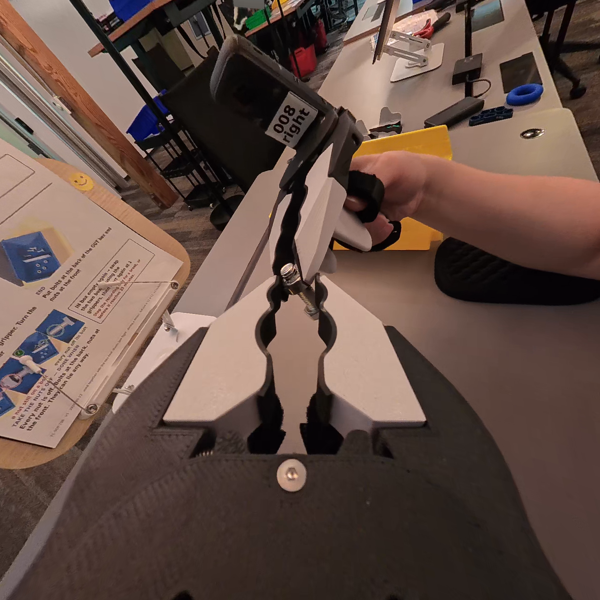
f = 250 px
d(the silver bolt at pixel (304, 298), the grey table at pixel (519, 381)): 0.30 m
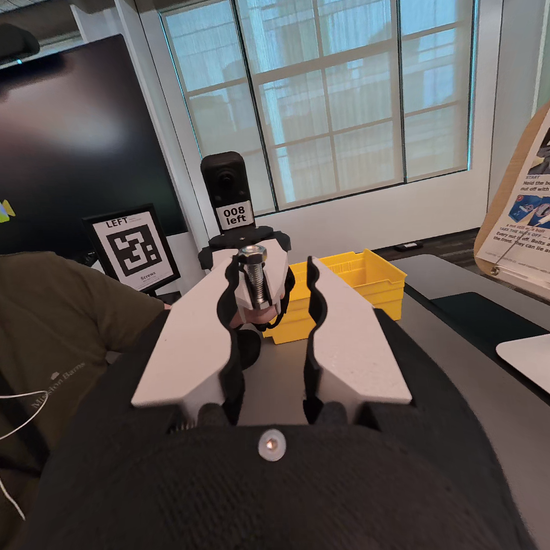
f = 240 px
d(the black mat at pixel (486, 313), the instruction board at pixel (533, 207)): 0.24 m
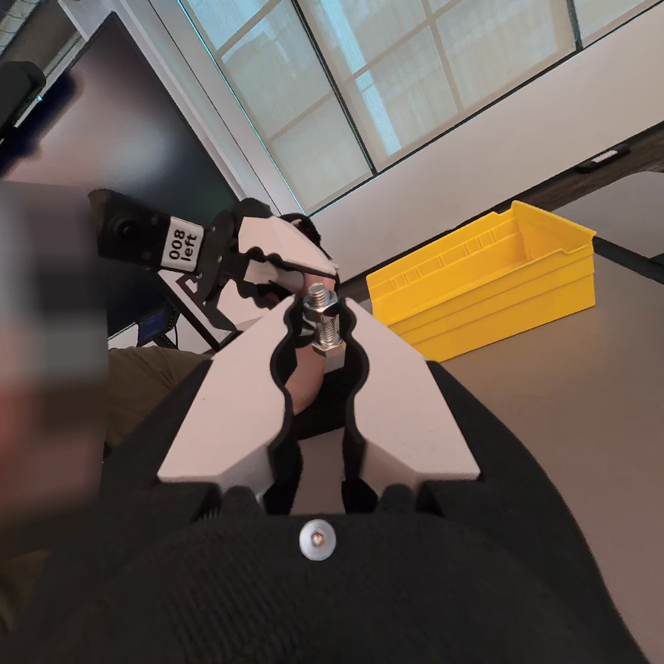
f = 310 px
d(the grey table at pixel (553, 414), the silver bolt at pixel (324, 334)): 0.29 m
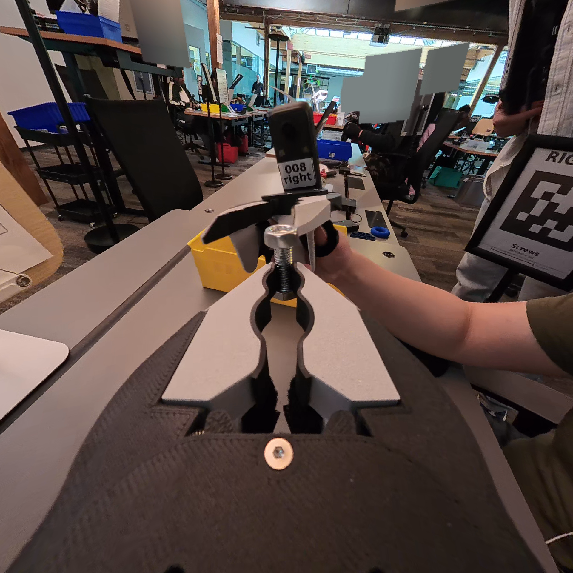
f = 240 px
d(the silver bolt at pixel (283, 263), the framed marker sign at pixel (533, 214)): 0.79 m
